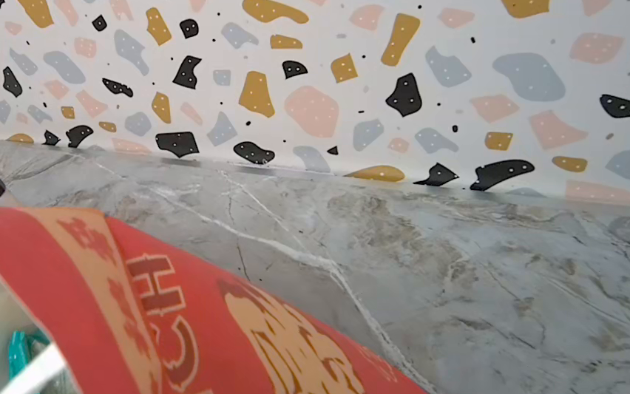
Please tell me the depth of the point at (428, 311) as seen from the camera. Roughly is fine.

That's 45 centimetres.

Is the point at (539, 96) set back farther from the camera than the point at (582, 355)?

Yes.

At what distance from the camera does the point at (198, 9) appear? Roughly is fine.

51 centimetres.

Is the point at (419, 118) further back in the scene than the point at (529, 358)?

Yes.

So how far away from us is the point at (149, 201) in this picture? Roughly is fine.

Maybe 54 centimetres.

